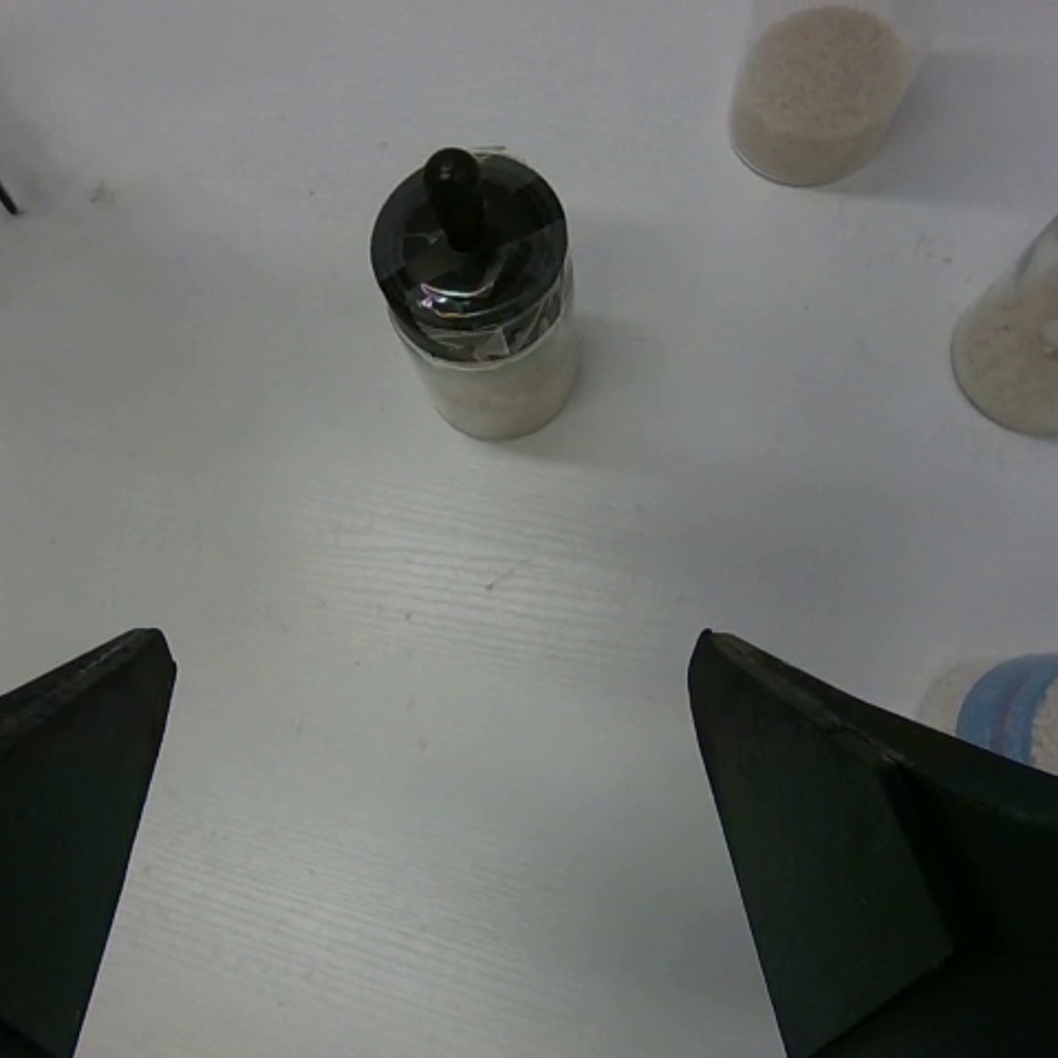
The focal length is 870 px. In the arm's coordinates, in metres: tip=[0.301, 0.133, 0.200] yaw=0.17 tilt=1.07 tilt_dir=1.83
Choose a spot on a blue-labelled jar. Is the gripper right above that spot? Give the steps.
Blue-labelled jar: at (1054, 715)
Where the gripper would land: (520, 681)
Offset right in the picture ≈ 0.146 m
Offset up in the picture ≈ -0.014 m
Picture right, in the arm's axes = (cos(yaw), sin(yaw)) = (cos(0.17), sin(0.17)) = (0.986, 0.169)
Picture up, in the arm's axes = (-sin(yaw), cos(yaw)) = (-0.169, 0.986)
Move = offset right * picture right + offset up * picture up = 0.146 * (0.986, 0.169) + (-0.014) * (-0.169, 0.986) = (0.146, 0.011) m
Goal = tip + move = (0.301, 0.133) + (0.146, 0.011) = (0.447, 0.144) m
Length of the move = sqrt(0.146^2 + 0.011^2) = 0.146 m
Lined up (within 0.02 m)? 0.146 >= 0.02, so no
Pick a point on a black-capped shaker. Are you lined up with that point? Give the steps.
Black-capped shaker: at (474, 294)
Where the gripper would land: (520, 681)
Offset right in the picture ≈ -0.001 m
Offset up in the picture ≈ 0.110 m
Picture right, in the arm's axes = (cos(yaw), sin(yaw)) = (cos(0.17), sin(0.17)) = (0.986, 0.169)
Picture up, in the arm's axes = (-sin(yaw), cos(yaw)) = (-0.169, 0.986)
Move = offset right * picture right + offset up * picture up = -0.001 * (0.986, 0.169) + 0.110 * (-0.169, 0.986) = (-0.020, 0.108) m
Goal = tip + move = (0.301, 0.133) + (-0.020, 0.108) = (0.281, 0.241) m
Length of the move = sqrt((-0.020)^2 + 0.108^2) = 0.110 m
Lined up (within 0.02 m)? 0.110 >= 0.02, so no
